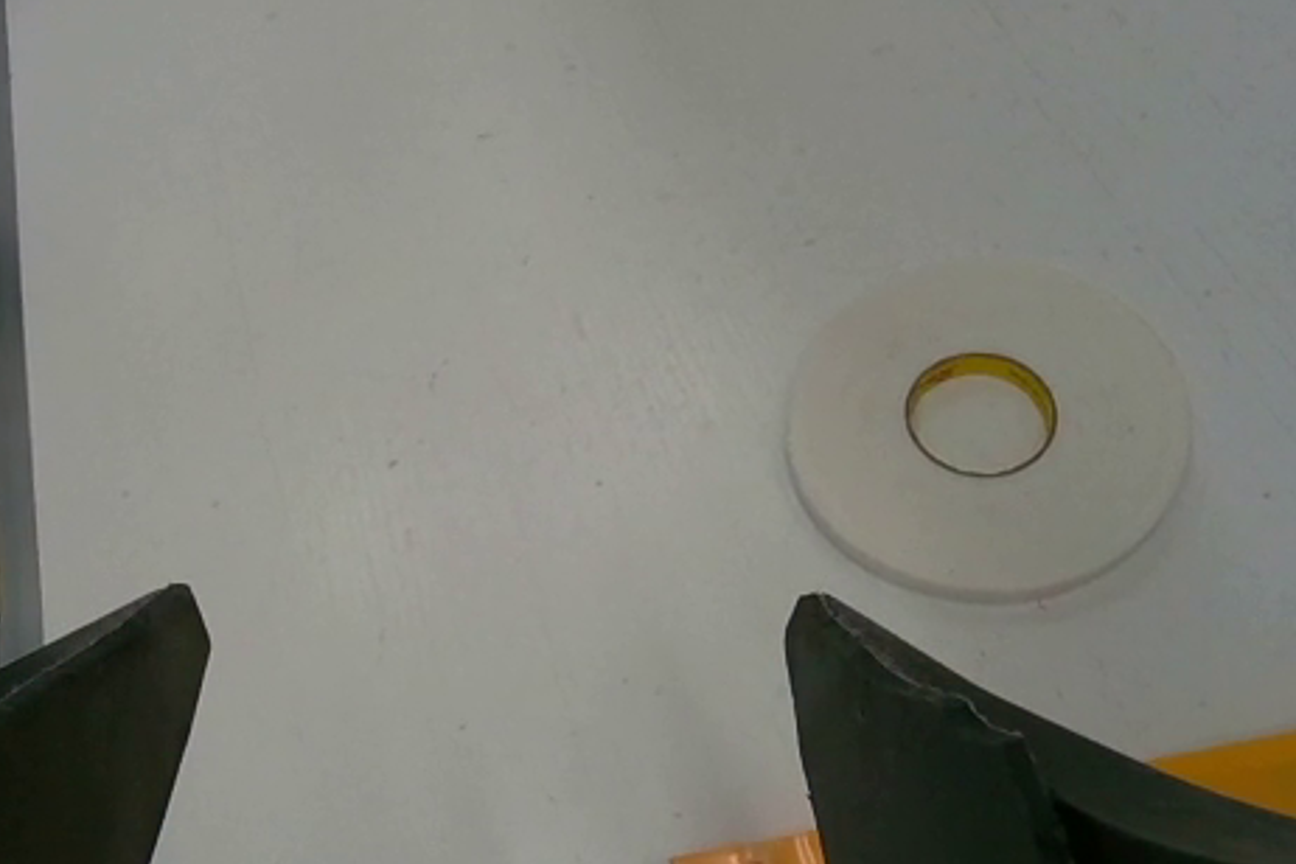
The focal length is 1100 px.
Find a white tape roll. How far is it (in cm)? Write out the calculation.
Pixel: (915, 469)
Edges: (793, 417), (1187, 449)
Size in the image = √((1187 − 793)² + (449 − 417)²) = 395 px
Physical size ≈ 10.7 cm
Depth = focal length × physical size / size in the image = 1100 × 10.7 / 395 = 29.8 cm
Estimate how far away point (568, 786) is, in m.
0.307
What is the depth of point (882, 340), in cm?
33.7
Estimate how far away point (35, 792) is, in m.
0.101
